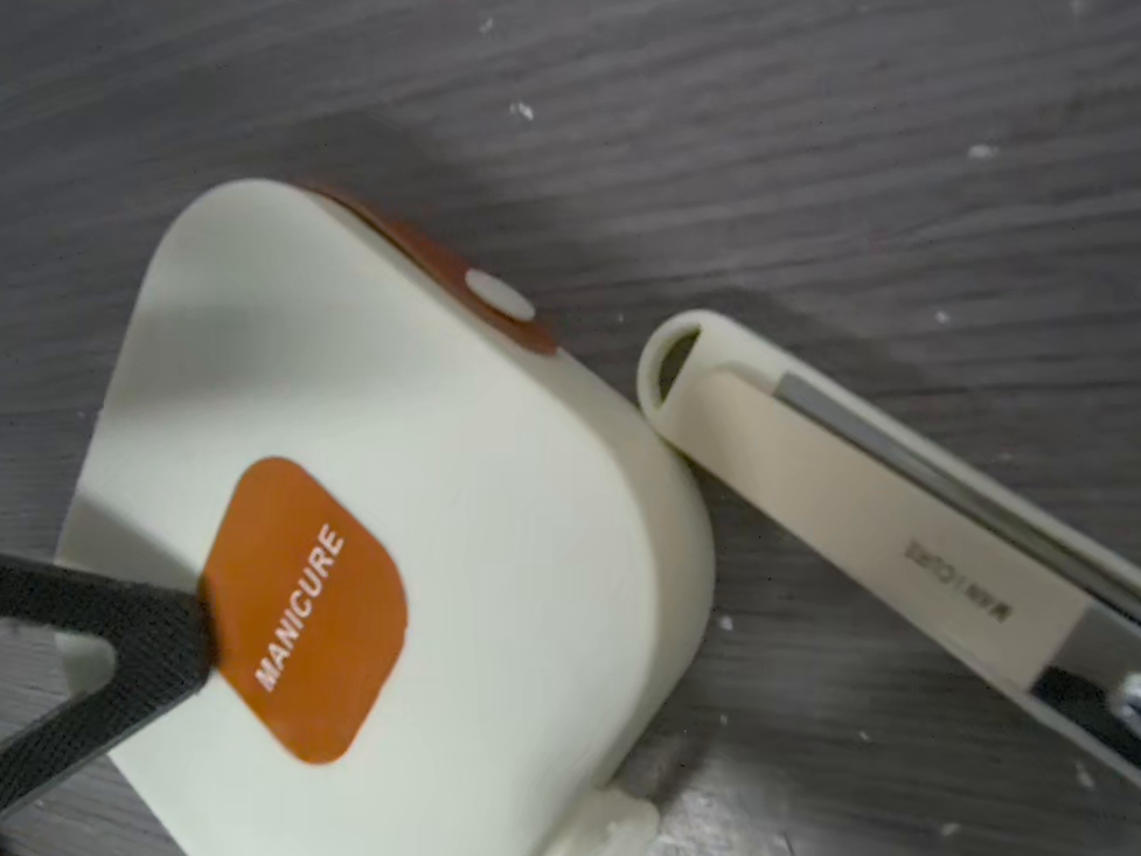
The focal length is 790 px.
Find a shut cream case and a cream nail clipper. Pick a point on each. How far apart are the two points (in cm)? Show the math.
Shut cream case: pixel (478, 543), depth: about 10.8 cm
Cream nail clipper: pixel (962, 555), depth: about 9.6 cm
Offset in the image plane: about 6.1 cm
Depth offset = 10.8 - 9.6 = 1.2 cm
Total distance = sqrt(offset in the image plane^2 + depth offset^2) = sqrt(6.1^2 + 1.2^2) = 6.2 cm
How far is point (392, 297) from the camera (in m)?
0.11
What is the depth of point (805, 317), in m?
0.11
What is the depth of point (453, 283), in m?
0.12
